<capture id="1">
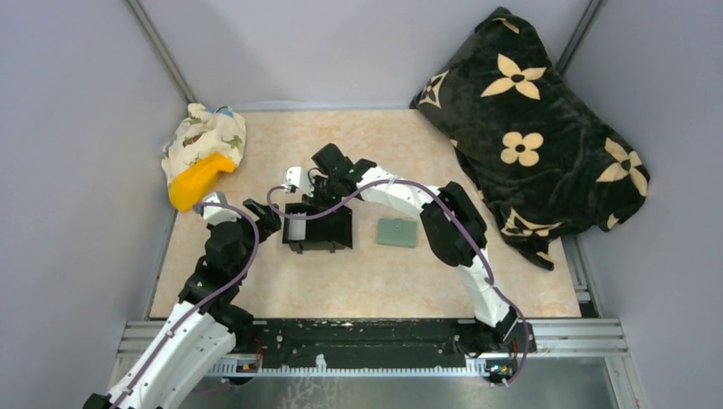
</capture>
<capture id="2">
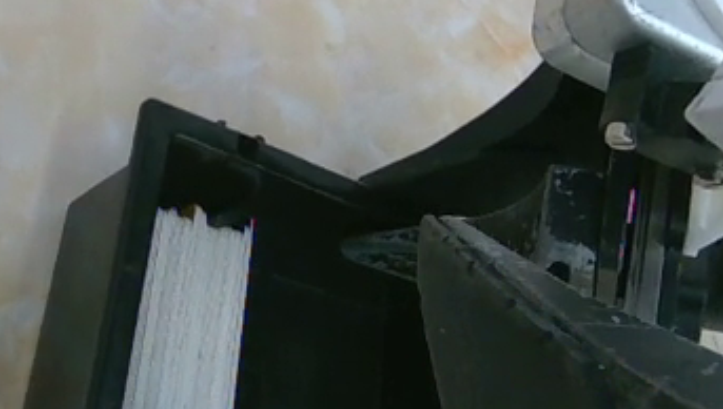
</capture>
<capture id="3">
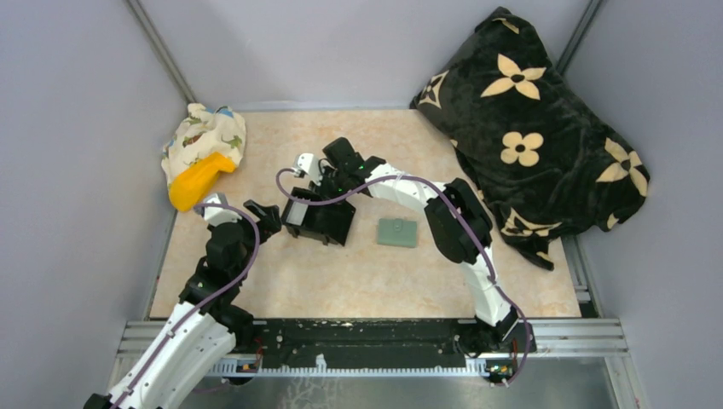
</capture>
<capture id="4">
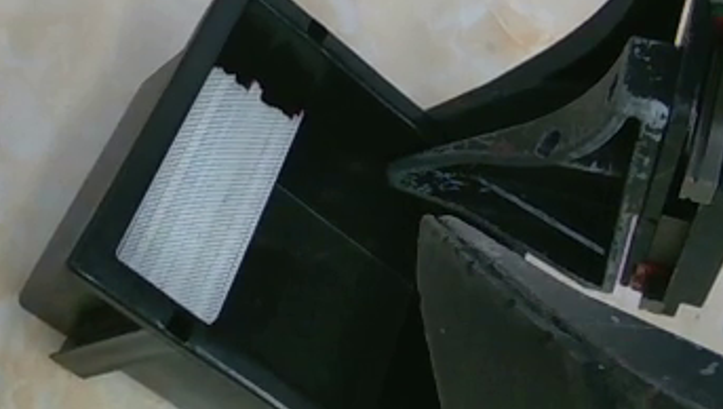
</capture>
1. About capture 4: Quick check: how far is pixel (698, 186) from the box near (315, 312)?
The straight-line distance between pixel (698, 186) and the box near (315, 312) is 16.0 cm.
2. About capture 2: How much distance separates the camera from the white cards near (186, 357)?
The white cards near (186, 357) has a depth from the camera of 25.7 cm.
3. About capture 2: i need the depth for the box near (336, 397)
The box near (336, 397) has a depth from the camera of 33.5 cm.
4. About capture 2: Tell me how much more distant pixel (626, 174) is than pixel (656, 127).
Pixel (626, 174) sits deeper in the scene than pixel (656, 127), by 3.8 cm.
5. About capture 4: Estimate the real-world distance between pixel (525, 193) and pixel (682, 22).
The direct distance between pixel (525, 193) and pixel (682, 22) works out to 6.9 cm.
